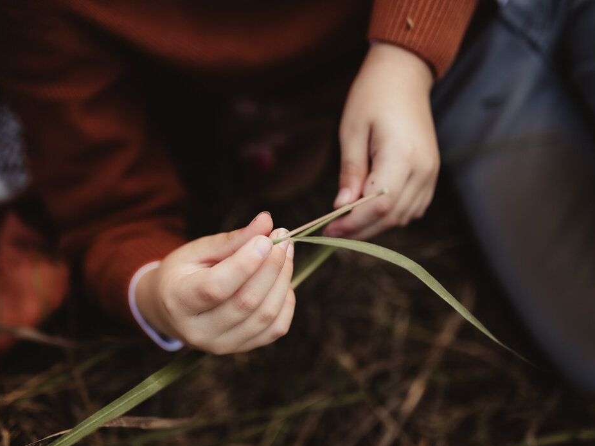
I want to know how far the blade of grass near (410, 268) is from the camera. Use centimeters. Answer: About 29.9 centimeters
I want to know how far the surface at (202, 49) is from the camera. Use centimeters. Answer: About 40.8 centimeters
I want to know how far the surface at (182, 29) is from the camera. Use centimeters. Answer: About 39.8 centimeters
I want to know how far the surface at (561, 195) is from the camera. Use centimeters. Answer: About 44.7 centimeters
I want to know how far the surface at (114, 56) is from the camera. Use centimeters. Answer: About 43.1 centimeters
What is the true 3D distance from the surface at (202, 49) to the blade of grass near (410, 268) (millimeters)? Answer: About 224 millimeters
